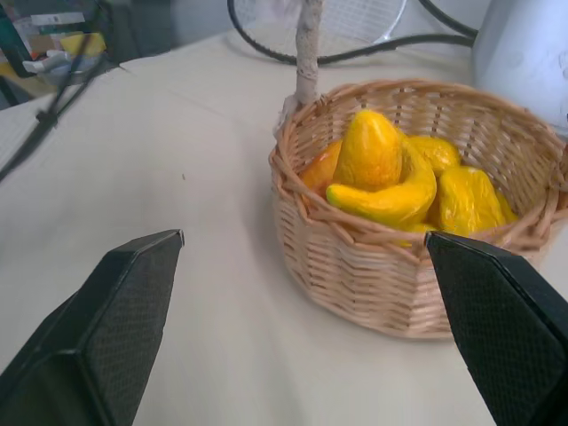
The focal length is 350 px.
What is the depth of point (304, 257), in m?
0.226
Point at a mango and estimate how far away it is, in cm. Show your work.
Pixel: (369, 161)
Edges: (342, 144), (401, 159)
Apparent size = √((401 − 342)² + (159 − 144)²) = 61 px
Real size ≈ 4.2 cm
Depth = focal length × real size / apparent size = 350 × 4.2 / 61 = 24.1 cm
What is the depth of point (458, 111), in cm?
30.5
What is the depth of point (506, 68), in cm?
45.6
